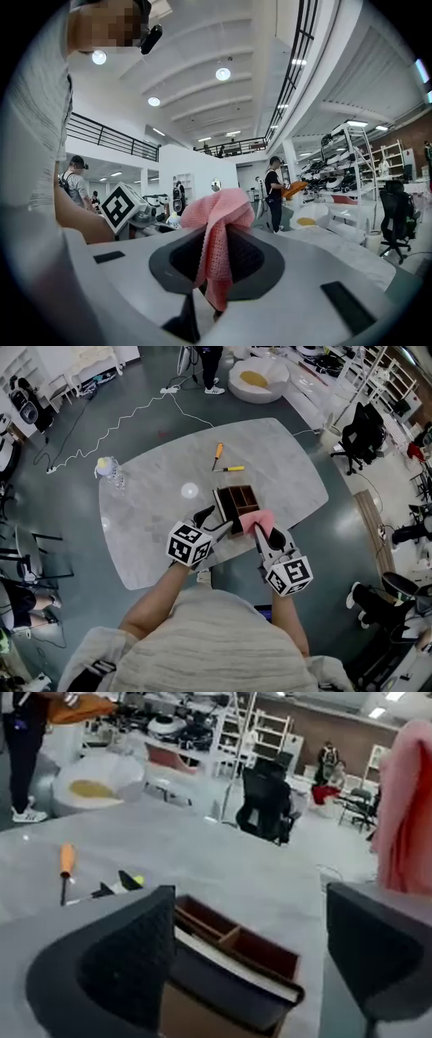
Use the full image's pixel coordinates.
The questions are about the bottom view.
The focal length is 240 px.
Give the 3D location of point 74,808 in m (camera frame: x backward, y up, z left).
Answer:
(-1.825, 0.371, 1.127)

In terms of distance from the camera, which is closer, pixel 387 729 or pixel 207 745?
pixel 207 745

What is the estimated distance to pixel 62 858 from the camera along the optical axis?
47.3 centimetres

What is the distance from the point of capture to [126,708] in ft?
7.612

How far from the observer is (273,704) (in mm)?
4317

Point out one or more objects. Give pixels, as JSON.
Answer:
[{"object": "book", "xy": [221, 983]}]

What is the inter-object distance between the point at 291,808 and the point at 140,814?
6.260ft

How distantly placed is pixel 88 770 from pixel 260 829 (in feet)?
5.945

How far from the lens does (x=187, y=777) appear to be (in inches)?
102.40

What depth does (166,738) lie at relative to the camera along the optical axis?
208.6 centimetres

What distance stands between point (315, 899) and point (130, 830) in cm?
50.5

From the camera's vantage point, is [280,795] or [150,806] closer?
[150,806]

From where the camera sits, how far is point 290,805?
2.259 metres

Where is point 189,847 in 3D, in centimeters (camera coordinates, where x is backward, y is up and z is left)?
(-67.6, 4.6, 7.2)

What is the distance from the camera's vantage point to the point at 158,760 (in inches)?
117.24

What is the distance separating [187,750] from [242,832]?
1.483 m

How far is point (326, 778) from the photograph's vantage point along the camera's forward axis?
4.380m

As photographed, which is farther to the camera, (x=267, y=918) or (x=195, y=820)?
(x=195, y=820)
